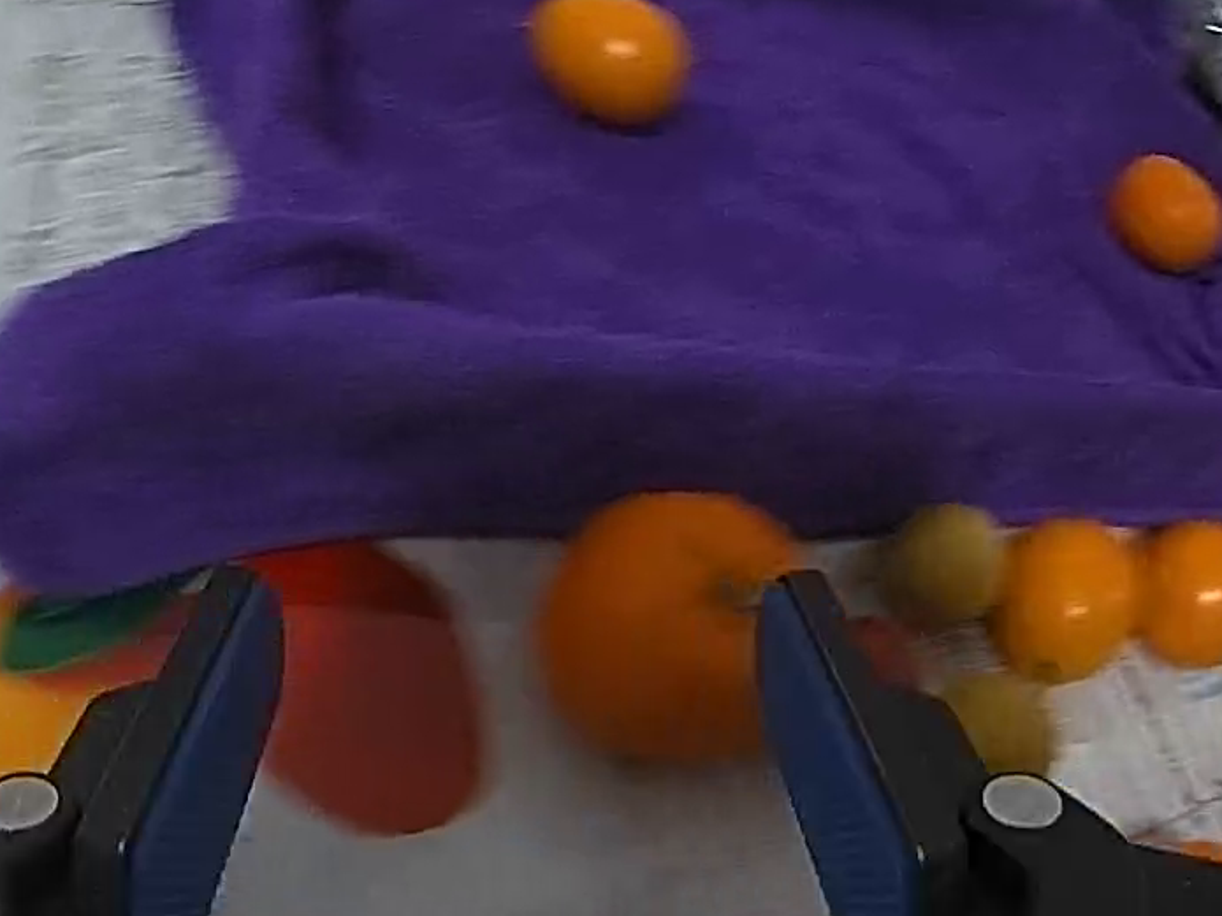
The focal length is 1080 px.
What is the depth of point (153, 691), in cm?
9.0
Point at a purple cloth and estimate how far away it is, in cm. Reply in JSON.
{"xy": [853, 292], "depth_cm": 25.3}
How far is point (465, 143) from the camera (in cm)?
24.8
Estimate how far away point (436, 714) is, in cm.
15.7
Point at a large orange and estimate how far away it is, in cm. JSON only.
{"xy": [647, 625], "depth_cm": 14.5}
